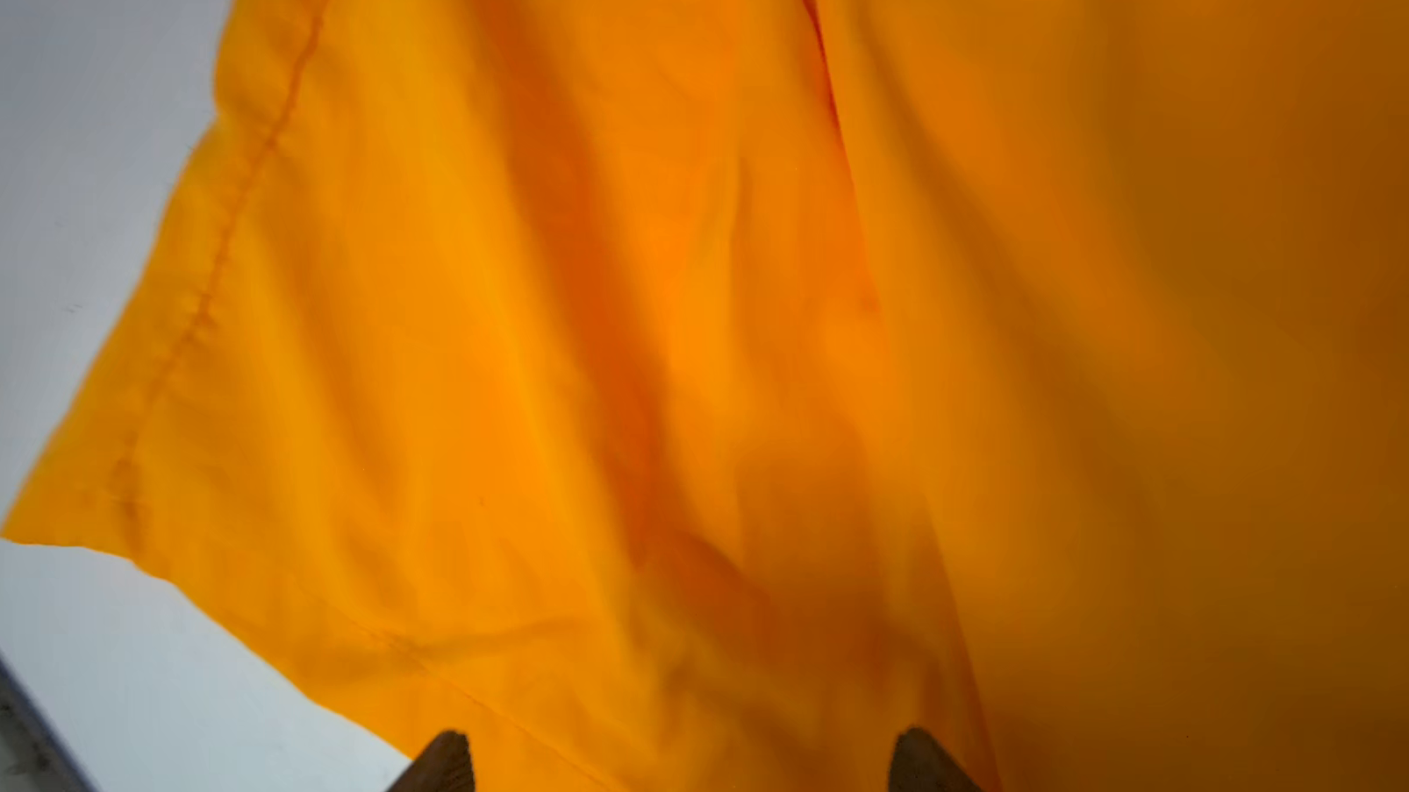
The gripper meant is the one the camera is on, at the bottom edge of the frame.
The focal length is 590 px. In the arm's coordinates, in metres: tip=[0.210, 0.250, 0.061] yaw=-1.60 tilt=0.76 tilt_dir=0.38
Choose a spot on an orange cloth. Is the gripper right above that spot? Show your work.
Orange cloth: at (794, 333)
Where the gripper would land: (745, 699)
Gap right in the picture ~ 0.017 m
Gap up in the picture ~ 0.077 m
Picture right, in the arm's axes = (cos(yaw), sin(yaw)) = (cos(-1.60), sin(-1.60)) = (-0.029, -1.000)
Picture up, in the arm's axes = (-sin(yaw), cos(yaw)) = (1.000, -0.029)
Move = gap right * picture right + gap up * picture up = 0.017 * (-0.029, -1.000) + 0.077 * (1.000, -0.029) = (0.077, -0.019) m
New position = tip + move = (0.210, 0.250) + (0.077, -0.019) = (0.287, 0.231) m
Length of the move = sqrt(0.077**2 + (-0.019)**2) = 0.079 m
Lined up (within 0.02 m)? 0.079 >= 0.02, so no
